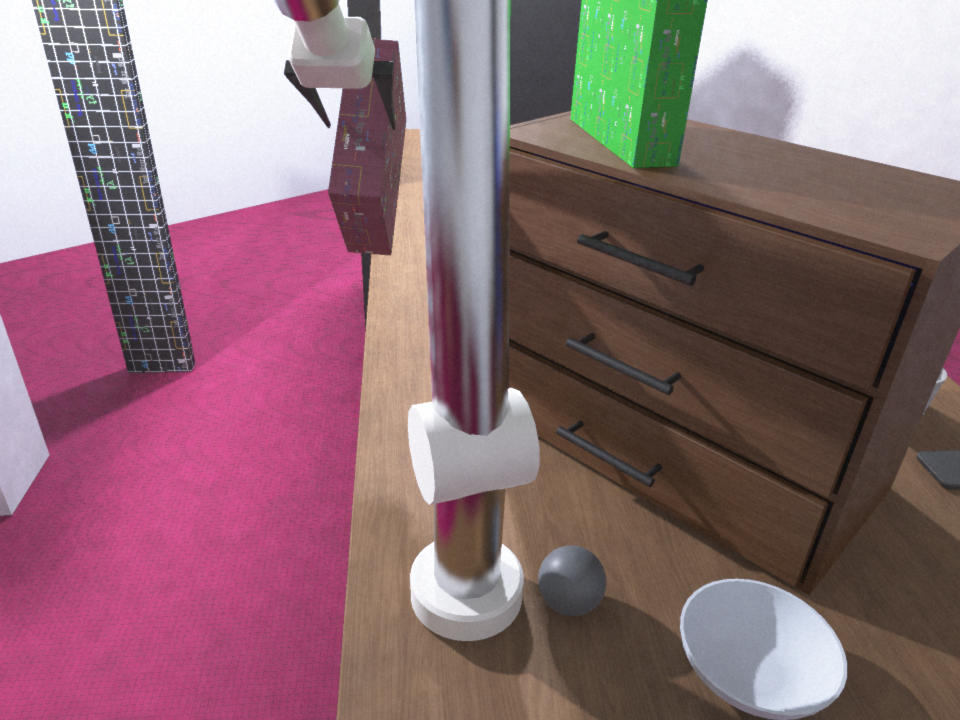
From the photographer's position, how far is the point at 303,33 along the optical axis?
2.326 ft

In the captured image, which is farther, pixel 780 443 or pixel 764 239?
pixel 780 443

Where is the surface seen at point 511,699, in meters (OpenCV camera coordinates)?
(0.028, 0.300, 0.652)

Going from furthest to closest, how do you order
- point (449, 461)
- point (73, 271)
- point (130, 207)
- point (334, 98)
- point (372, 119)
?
1. point (334, 98)
2. point (73, 271)
3. point (130, 207)
4. point (372, 119)
5. point (449, 461)

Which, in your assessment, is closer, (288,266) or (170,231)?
(288,266)

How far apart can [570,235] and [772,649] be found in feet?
1.501

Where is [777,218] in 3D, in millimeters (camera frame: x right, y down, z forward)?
(259, -123, 644)

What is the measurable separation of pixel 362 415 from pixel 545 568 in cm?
38.6

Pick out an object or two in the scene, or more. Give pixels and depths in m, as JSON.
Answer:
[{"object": "ball", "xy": [572, 580], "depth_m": 0.695}, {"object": "box", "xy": [369, 161], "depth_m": 0.852}]

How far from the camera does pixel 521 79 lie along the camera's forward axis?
295.9cm

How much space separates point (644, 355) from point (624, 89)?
273mm

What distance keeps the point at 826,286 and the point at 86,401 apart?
2031 millimetres

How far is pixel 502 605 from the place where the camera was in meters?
0.696

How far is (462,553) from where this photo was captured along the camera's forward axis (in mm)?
670

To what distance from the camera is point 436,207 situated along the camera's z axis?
535 mm

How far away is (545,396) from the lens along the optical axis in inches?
36.29

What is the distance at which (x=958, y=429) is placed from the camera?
1021 mm

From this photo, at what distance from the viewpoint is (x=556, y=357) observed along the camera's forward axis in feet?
2.896
